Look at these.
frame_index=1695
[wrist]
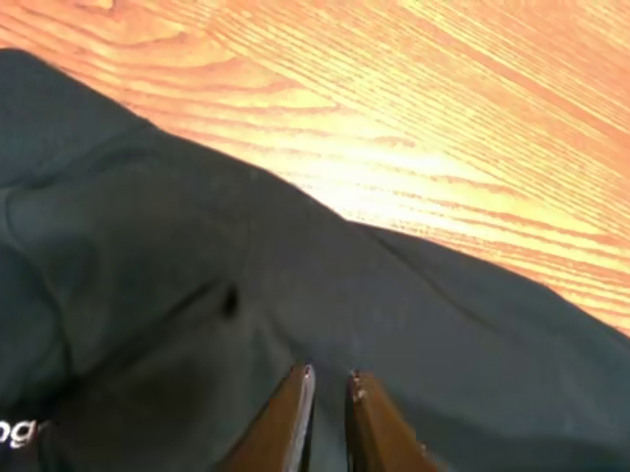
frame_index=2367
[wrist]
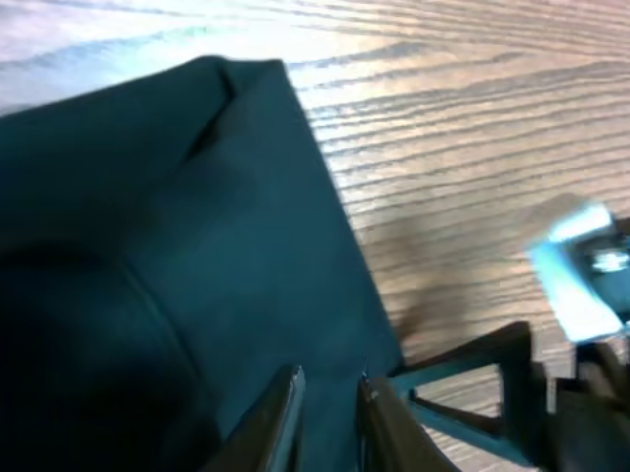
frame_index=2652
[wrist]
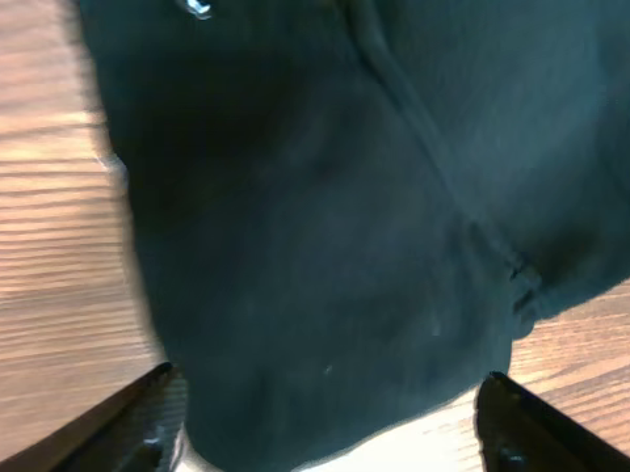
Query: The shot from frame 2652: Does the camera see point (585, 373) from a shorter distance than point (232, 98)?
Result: no
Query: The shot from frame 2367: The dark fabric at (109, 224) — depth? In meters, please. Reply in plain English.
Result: The distance between the camera and the dark fabric at (109, 224) comes out to 0.167 m.
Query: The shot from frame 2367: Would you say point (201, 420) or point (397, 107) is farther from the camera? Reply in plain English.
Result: Of point (201, 420) and point (397, 107), the one with the larger depth is point (397, 107).
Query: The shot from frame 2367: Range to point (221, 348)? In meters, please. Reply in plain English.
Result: The depth of point (221, 348) is 0.185 m.
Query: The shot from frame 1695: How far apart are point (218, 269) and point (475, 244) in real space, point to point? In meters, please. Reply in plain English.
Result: As the crow flies, point (218, 269) to point (475, 244) is 0.164 m.
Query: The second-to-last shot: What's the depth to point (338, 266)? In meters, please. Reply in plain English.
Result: Point (338, 266) is at a depth of 0.207 m.
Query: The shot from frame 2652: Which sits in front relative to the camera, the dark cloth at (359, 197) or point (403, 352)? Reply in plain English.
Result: Weighing the dark cloth at (359, 197) against point (403, 352) for camera distance, the nearer is the dark cloth at (359, 197).
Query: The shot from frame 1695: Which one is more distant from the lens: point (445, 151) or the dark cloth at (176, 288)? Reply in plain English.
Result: Seen from the camera, of point (445, 151) and the dark cloth at (176, 288) the further one is point (445, 151).
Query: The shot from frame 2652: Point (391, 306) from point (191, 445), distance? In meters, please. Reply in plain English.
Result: From point (391, 306) to point (191, 445) it is 0.126 m.
